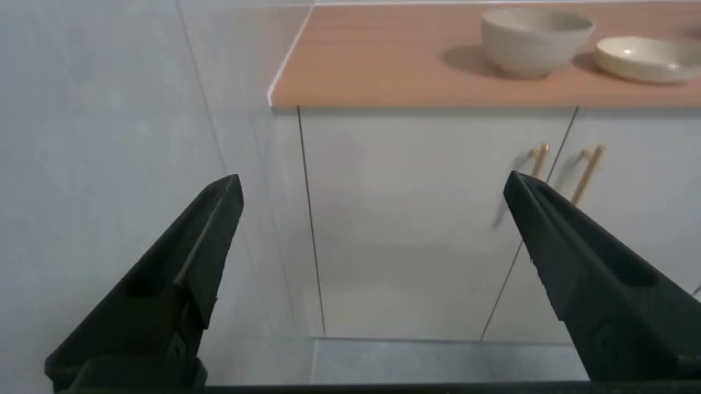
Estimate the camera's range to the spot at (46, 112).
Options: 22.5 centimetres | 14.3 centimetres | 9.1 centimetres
14.3 centimetres
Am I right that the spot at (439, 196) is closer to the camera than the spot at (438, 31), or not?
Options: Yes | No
Yes
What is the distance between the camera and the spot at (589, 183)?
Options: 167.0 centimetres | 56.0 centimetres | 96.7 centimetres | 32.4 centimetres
56.0 centimetres
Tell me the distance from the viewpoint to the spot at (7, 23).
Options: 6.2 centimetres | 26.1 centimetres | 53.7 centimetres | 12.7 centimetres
12.7 centimetres
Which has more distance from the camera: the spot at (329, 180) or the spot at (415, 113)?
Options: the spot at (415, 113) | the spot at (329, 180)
the spot at (329, 180)
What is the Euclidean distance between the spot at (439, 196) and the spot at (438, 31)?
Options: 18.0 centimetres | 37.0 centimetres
37.0 centimetres
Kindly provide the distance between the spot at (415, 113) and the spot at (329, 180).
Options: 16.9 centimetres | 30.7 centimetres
16.9 centimetres
